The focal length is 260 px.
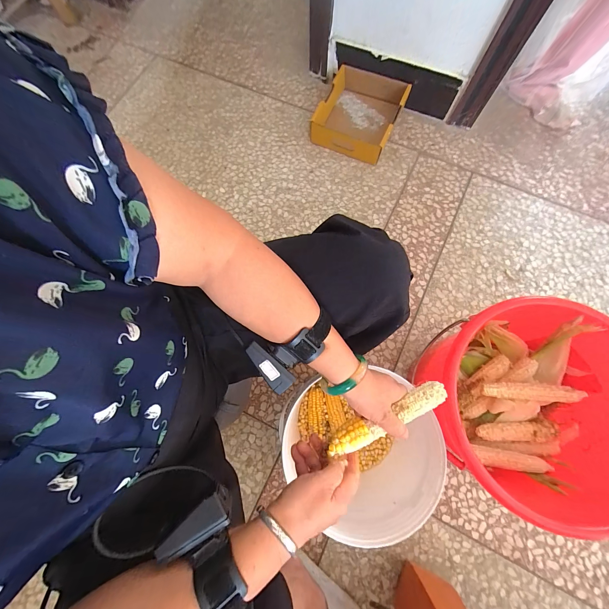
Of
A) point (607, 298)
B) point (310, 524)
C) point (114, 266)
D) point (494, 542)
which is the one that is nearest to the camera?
point (114, 266)

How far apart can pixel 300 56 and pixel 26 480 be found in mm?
1179

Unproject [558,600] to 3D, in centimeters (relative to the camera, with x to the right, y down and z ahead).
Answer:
(53.1, 62.1, 55.4)

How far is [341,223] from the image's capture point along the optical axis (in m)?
0.318

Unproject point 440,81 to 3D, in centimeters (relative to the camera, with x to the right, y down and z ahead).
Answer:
(38.0, -62.1, 73.7)

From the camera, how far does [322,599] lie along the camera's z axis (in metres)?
0.523

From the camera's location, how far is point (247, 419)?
0.658 meters

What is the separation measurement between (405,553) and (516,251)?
80.0 centimetres

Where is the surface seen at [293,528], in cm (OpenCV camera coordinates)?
(-1.0, 21.4, 25.2)

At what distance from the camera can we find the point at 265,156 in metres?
0.833

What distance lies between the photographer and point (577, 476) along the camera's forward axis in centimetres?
42.3

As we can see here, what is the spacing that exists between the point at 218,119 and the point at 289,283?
0.883 m

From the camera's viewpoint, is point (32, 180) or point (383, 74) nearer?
point (32, 180)

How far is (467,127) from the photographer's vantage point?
81.2cm

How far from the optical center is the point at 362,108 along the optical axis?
824 millimetres

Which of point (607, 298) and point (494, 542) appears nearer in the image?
point (494, 542)

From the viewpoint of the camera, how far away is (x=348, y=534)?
391 mm

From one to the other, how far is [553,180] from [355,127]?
0.606m

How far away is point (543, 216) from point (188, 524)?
104.8 centimetres

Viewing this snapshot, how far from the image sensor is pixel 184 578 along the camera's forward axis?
232mm

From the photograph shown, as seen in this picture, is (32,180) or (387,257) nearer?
(32,180)

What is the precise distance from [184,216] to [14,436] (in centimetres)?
17.1

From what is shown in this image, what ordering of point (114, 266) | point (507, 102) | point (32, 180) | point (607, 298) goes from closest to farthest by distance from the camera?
point (32, 180)
point (114, 266)
point (607, 298)
point (507, 102)
